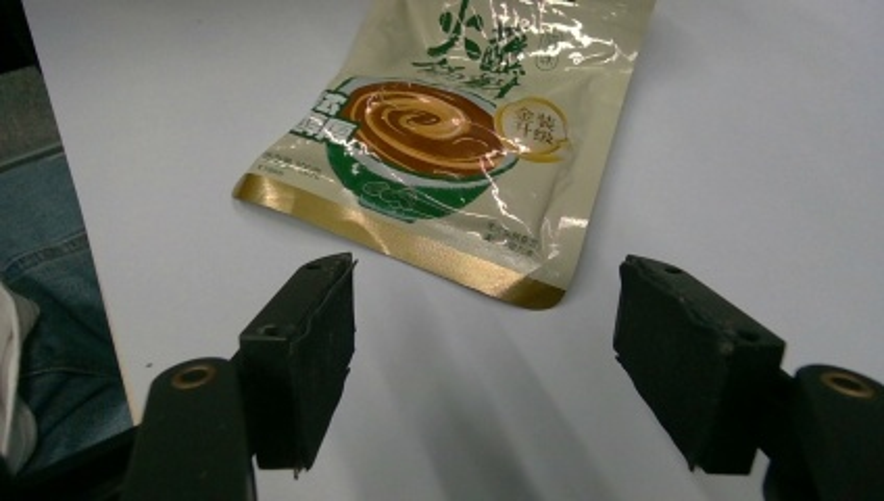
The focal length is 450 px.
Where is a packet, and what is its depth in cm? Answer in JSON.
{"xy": [440, 159], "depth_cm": 16.9}
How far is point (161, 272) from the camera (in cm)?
15.8
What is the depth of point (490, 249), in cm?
15.5
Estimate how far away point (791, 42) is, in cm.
20.5
